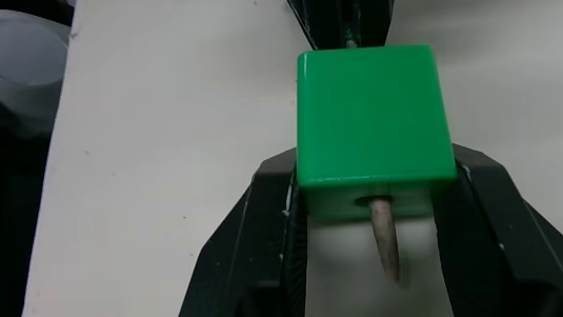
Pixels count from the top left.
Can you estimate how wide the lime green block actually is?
2.7 cm
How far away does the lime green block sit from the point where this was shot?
7.6 cm
